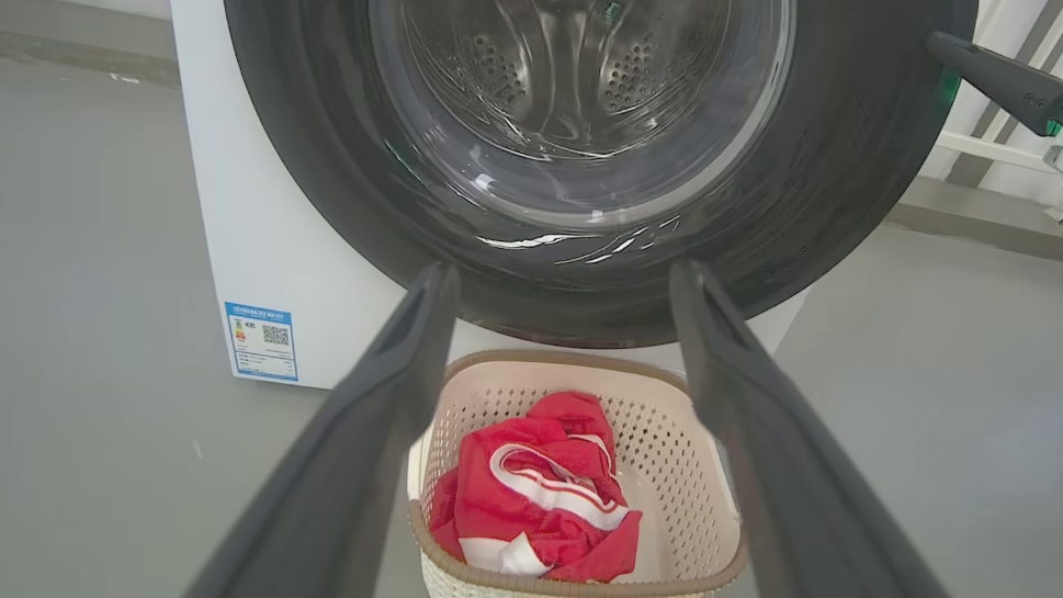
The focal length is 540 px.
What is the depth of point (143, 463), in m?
0.54
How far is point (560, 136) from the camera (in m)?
0.50
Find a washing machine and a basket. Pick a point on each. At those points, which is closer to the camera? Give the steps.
Washing machine: at (555, 23), depth ~ 45.1 cm
Basket: at (691, 555), depth ~ 52.1 cm
Compare the depths: 45.1 < 52.1
Answer: washing machine
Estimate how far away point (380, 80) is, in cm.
43.8
